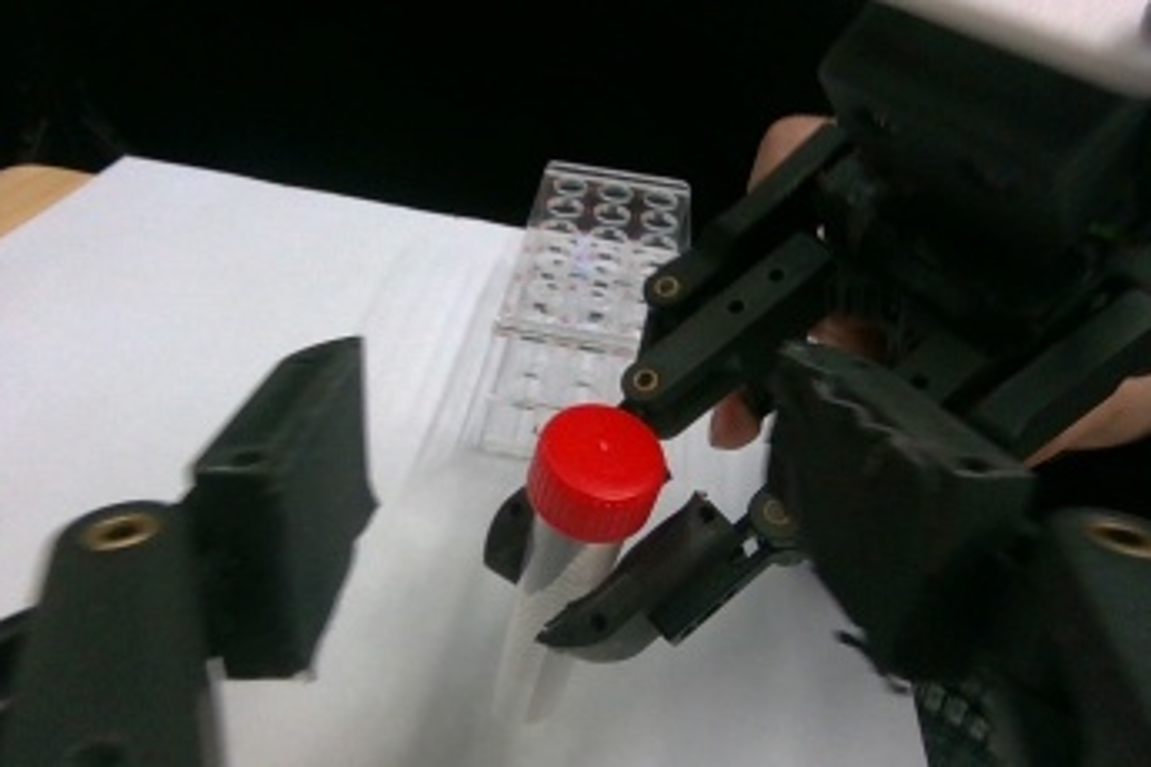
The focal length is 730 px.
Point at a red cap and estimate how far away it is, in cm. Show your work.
Location: (598, 458)
Edges: (576, 538), (618, 412)
Apparent span = √((618 − 576)² + (538 − 412)²) = 133 px
True span ≈ 2.2 cm
Distance from the camera = focal length × true span ÷ apparent span = 730 × 2.2 ÷ 133 = 12.1 cm
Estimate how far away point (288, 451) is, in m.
0.071
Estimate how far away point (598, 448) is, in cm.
11.9
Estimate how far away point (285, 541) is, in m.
0.070
